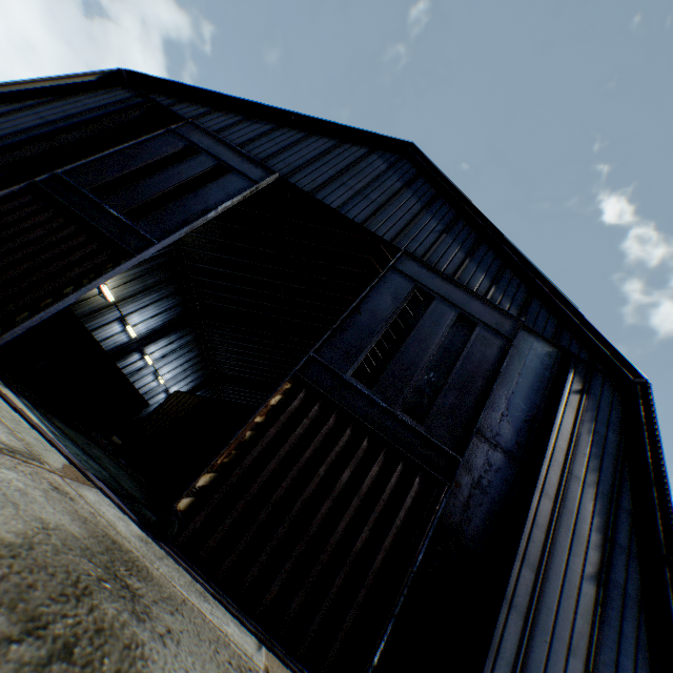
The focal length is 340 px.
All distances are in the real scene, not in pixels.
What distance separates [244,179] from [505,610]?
47.0 feet

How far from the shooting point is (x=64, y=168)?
10.9 metres

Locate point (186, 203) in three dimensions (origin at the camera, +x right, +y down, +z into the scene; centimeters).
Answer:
(-497, -441, 1116)

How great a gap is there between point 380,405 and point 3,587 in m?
7.08

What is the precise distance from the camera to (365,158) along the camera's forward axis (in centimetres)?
1488

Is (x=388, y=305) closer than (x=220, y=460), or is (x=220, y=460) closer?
(x=220, y=460)

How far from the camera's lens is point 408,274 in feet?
36.5

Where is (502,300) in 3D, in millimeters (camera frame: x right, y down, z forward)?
(5718, -1252, 11617)

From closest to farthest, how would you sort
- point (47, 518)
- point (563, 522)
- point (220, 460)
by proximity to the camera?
point (47, 518) < point (220, 460) < point (563, 522)

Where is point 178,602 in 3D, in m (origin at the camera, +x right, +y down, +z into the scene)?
(-1.99, 3.34, 4.23)

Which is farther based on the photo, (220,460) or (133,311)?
(133,311)

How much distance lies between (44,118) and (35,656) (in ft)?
55.7

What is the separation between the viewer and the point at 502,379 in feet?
32.2

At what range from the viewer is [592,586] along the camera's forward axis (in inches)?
289

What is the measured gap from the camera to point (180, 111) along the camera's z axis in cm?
1423

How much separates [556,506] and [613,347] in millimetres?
5838

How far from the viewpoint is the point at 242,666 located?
3982 millimetres

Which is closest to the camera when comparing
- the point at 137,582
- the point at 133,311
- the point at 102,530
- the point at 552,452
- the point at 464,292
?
the point at 137,582

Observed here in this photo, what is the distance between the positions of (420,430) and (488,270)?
7112mm

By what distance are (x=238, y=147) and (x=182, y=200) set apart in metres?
4.08

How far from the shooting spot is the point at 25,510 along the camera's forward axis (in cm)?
319

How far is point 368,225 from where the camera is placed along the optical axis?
40.9 ft

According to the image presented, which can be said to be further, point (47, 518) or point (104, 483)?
point (104, 483)
